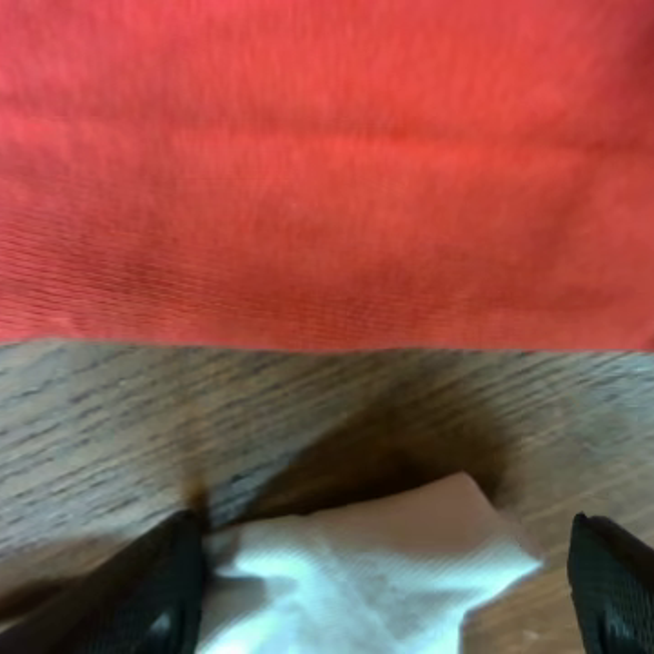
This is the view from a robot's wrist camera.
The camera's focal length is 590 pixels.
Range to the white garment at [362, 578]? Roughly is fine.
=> Around 9 cm.
